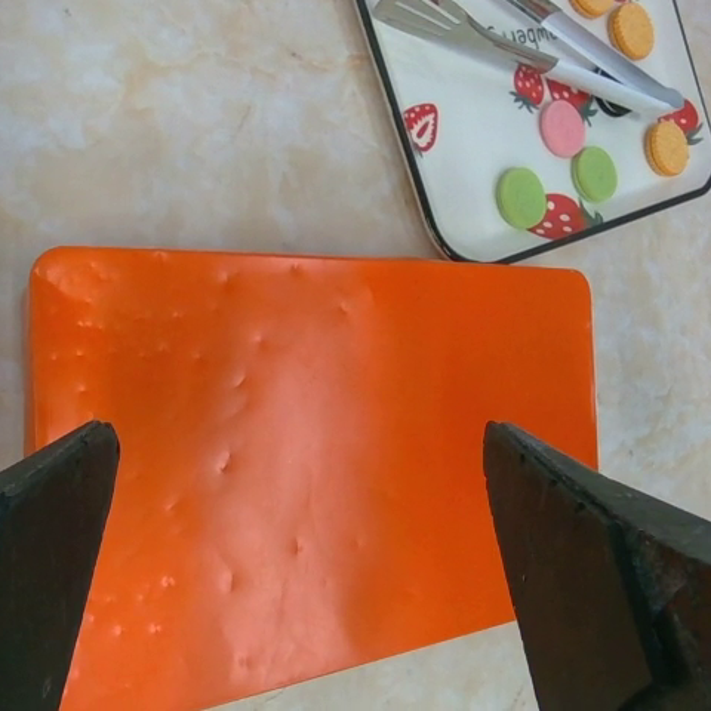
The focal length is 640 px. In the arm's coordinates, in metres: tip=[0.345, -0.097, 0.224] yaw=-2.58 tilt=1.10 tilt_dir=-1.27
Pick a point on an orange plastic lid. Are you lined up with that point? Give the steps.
Orange plastic lid: pixel (298, 381)
Where the gripper would land if it went straight down: (150, 448)
Offset right in the picture ≈ 0.068 m
Offset up in the picture ≈ 0.031 m
Picture right, in the arm's axes = (cos(yaw), sin(yaw)) = (cos(-2.58), sin(-2.58)) = (-0.846, -0.533)
Picture up, in the arm's axes = (-sin(yaw), cos(yaw)) = (0.533, -0.846)
Move = offset right · picture right + offset up · picture up = 0.068 · (-0.846, -0.533) + 0.031 · (0.533, -0.846) = (-0.041, -0.062) m
New position = tip + move = (0.345, -0.097) + (-0.041, -0.062) = (0.304, -0.159) m
Length of the move = √((-0.041)² + (-0.062)²) = 0.074 m
Lined up (within 0.02 m)? 0.074 ≥ 0.02, so no
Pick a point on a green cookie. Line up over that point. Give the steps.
Green cookie: pixel (520, 191)
Where the gripper would land if it went straight down: (150, 448)
Offset right in the picture ≈ 0.276 m
Offset up in the picture ≈ 0.190 m
Picture right, in the arm's axes = (cos(yaw), sin(yaw)) = (cos(-2.58), sin(-2.58)) = (-0.846, -0.533)
Picture up, in the arm's axes = (-sin(yaw), cos(yaw)) = (0.533, -0.846)
Move = offset right · picture right + offset up · picture up = 0.276 · (-0.846, -0.533) + 0.190 · (0.533, -0.846) = (-0.132, -0.308) m
New position = tip + move = (0.345, -0.097) + (-0.132, -0.308) = (0.213, -0.405) m
Length of the move = √((-0.132)² + (-0.308)²) = 0.335 m
Lined up to begin with (within 0.02 m)? 0.335 ≥ 0.02, so no
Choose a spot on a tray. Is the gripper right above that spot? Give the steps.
Tray: pixel (485, 139)
Where the gripper would land if it went straight down: (150, 448)
Offset right in the picture ≈ 0.247 m
Offset up in the picture ≈ 0.226 m
Picture right, in the arm's axes = (cos(yaw), sin(yaw)) = (cos(-2.58), sin(-2.58)) = (-0.846, -0.533)
Picture up, in the arm's axes = (-sin(yaw), cos(yaw)) = (0.533, -0.846)
Move = offset right · picture right + offset up · picture up = 0.247 · (-0.846, -0.533) + 0.226 · (0.533, -0.846) = (-0.089, -0.323) m
New position = tip + move = (0.345, -0.097) + (-0.089, -0.323) = (0.256, -0.420) m
Length of the move = √((-0.089)² + (-0.323)²) = 0.335 m
Lined up (within 0.02 m)? 0.335 ≥ 0.02, so no
